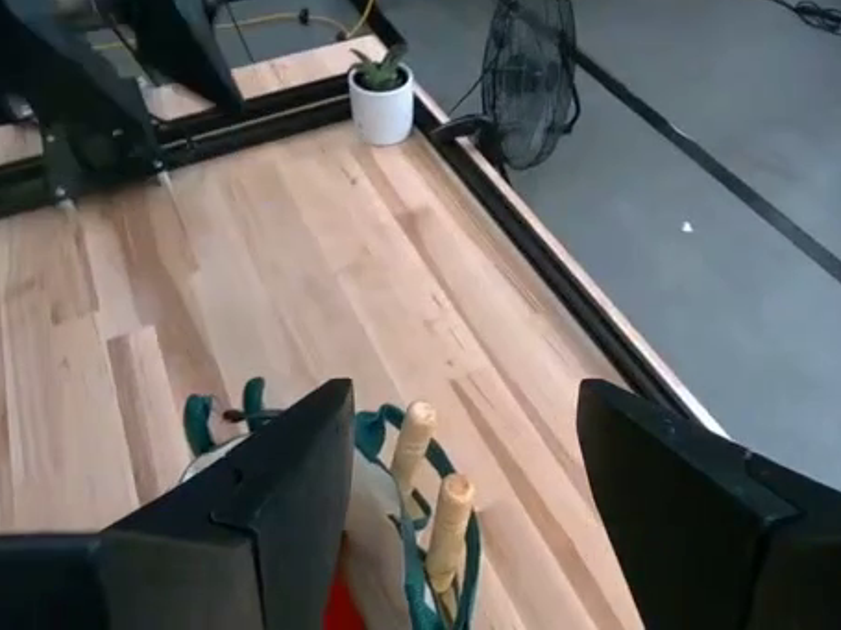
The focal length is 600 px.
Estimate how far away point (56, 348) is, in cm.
55.4
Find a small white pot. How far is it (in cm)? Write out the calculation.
Pixel: (381, 109)
Edge pixels: (352, 105), (413, 105)
Size in the image = 413 - 352 = 61 px
True size ≈ 7.3 cm
Distance = focal length · true size / size in the image = 600 · 7.3 / 61 = 71.8 cm
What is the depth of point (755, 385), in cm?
150.1
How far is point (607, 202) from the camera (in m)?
1.919
